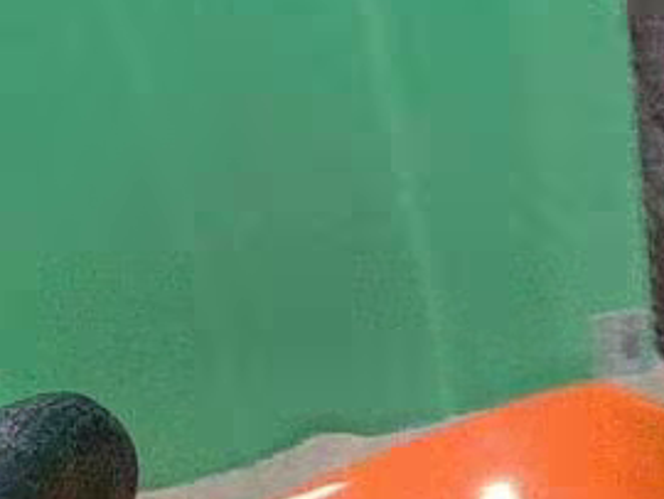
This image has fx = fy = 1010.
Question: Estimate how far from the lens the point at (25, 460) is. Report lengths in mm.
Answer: The point at (25, 460) sits about 80 mm away.

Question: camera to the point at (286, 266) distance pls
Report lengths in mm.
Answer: Looks like 384 mm.

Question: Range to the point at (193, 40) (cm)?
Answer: It's 35.2 cm away.

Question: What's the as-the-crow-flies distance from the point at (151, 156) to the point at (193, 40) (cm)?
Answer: Roughly 4.4 cm in a straight line.

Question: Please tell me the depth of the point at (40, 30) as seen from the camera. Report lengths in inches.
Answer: It's 13.8 in away.

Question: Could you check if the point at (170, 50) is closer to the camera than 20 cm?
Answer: no

